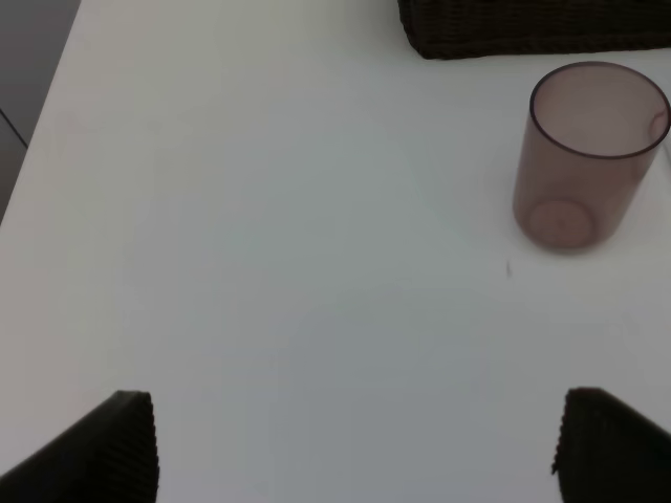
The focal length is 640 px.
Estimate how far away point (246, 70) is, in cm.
50.0
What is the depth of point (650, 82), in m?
0.334
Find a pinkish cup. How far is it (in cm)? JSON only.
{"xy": [587, 157], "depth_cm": 31.5}
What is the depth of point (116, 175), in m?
0.452
